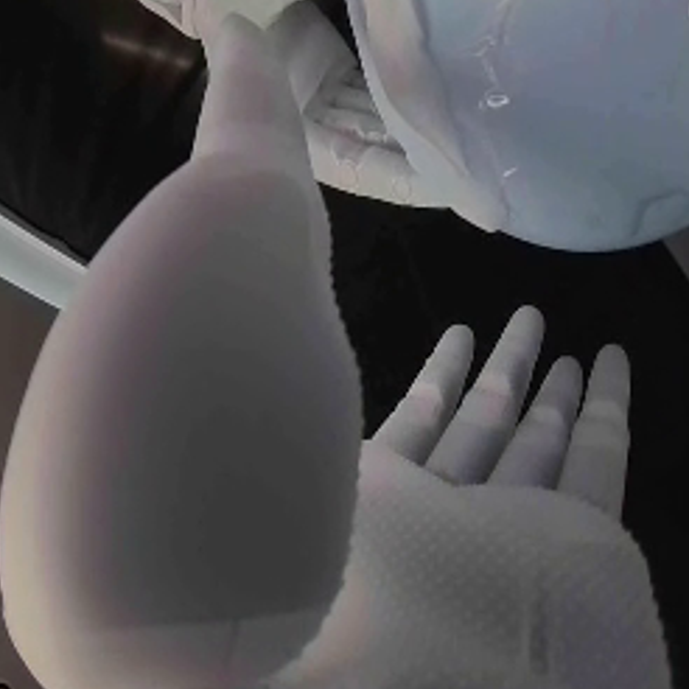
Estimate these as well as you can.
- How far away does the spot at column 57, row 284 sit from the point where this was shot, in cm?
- 133.4 centimetres
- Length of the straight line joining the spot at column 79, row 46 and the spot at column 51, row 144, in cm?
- 36.5 centimetres
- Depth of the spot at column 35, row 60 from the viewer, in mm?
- 784 millimetres
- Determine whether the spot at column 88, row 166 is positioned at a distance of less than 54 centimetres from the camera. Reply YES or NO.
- NO
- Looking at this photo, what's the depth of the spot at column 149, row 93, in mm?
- 979 millimetres
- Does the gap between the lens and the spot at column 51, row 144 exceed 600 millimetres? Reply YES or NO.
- YES
